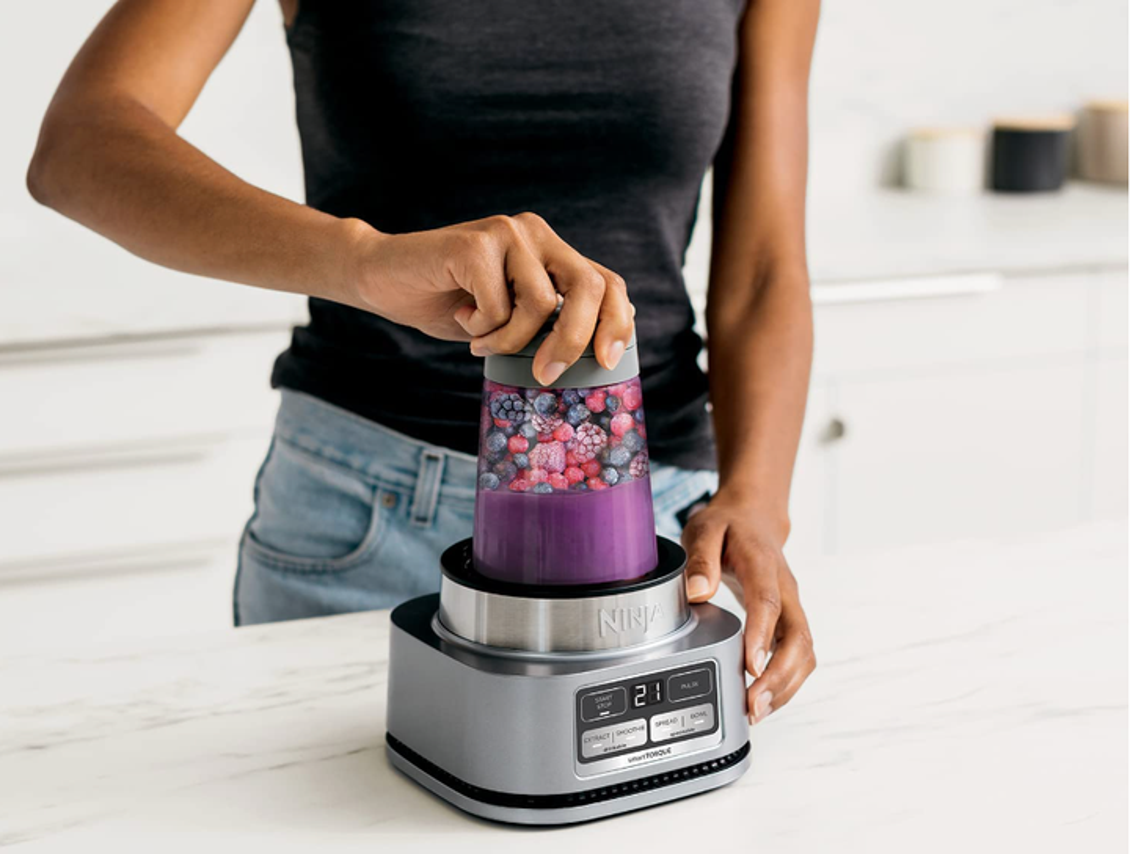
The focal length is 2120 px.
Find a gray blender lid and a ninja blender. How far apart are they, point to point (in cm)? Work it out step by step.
Gray blender lid: at (572, 375), depth ≈ 115.8 cm
Ninja blender: at (565, 622), depth ≈ 115.8 cm
Offset in the image plane ≈ 13.5 cm
Depth offset = 115.8 - 115.8 = 0.0 cm
Distance = sqrt(offset in the image plane^2 + depth offset^2) = sqrt(13.5^2 + 0.0^2) = 13.5 cm
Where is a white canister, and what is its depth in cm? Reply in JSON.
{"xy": [945, 160], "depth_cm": 296.8}
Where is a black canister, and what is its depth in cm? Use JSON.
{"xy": [1030, 154], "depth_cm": 295.6}
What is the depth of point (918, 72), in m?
3.04
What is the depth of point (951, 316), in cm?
248.7
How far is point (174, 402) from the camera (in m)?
2.21
